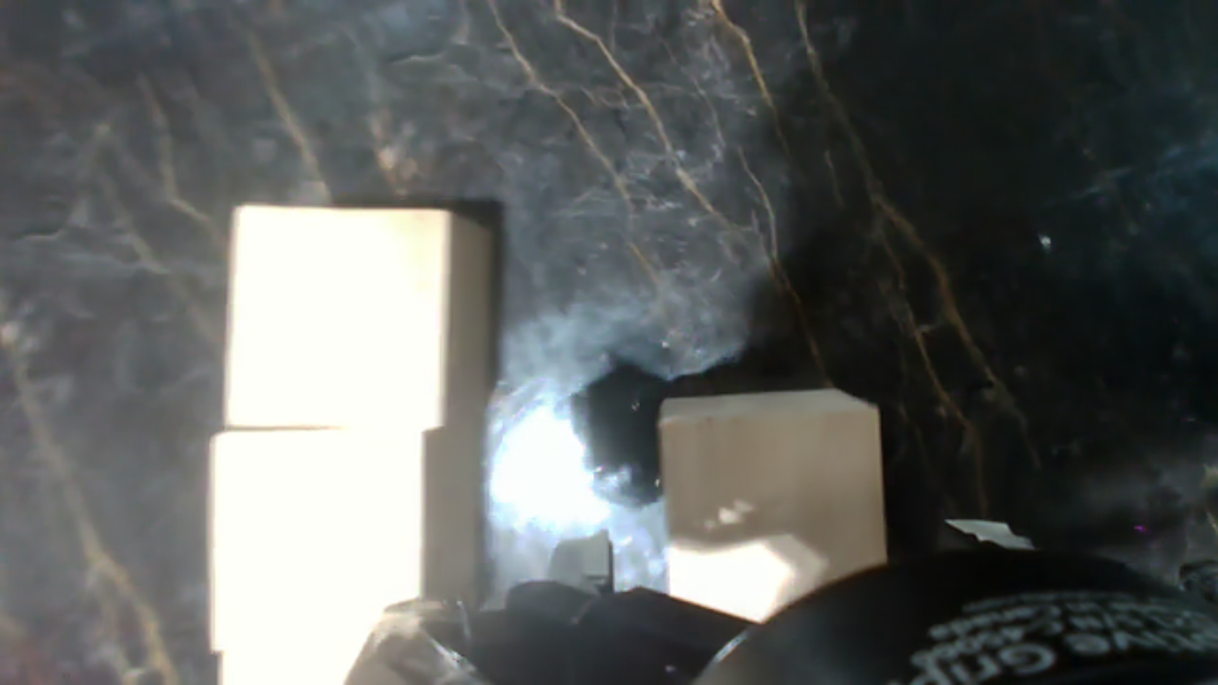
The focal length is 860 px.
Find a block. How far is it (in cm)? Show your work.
Location: (771, 472)
Edges: (667, 512), (882, 499)
Span in the image = √((882 − 667)² + (512 − 499)²) = 215 px
Actual span ≈ 5.7 cm
Distance = focal length × actual span ÷ span in the image = 860 × 5.7 ÷ 215 = 22.8 cm
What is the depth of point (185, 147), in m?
0.30
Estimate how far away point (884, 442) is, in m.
0.29
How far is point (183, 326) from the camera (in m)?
0.30
